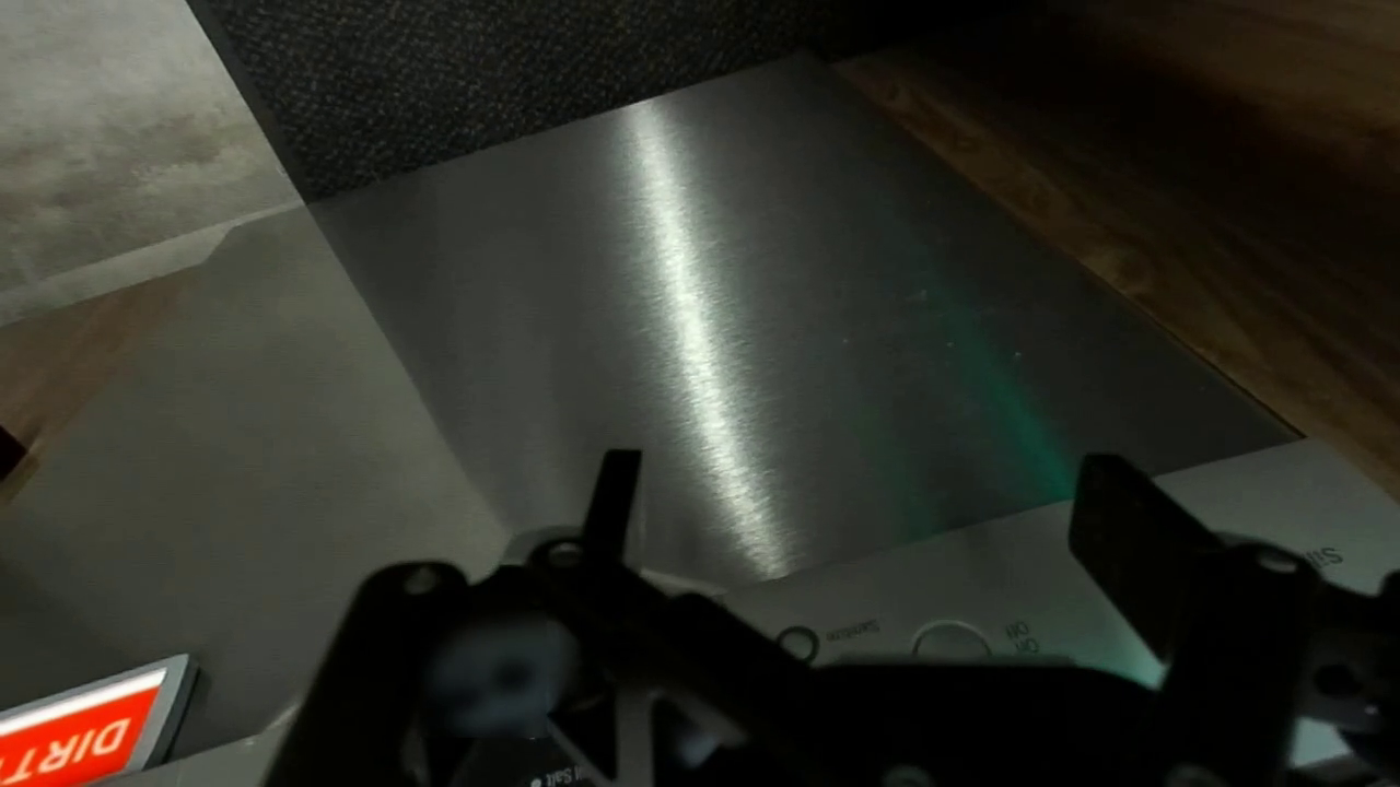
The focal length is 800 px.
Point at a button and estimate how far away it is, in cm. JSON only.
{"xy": [949, 641], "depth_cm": 23.1}
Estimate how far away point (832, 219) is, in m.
0.48
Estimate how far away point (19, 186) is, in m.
0.82
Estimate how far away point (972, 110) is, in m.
0.60
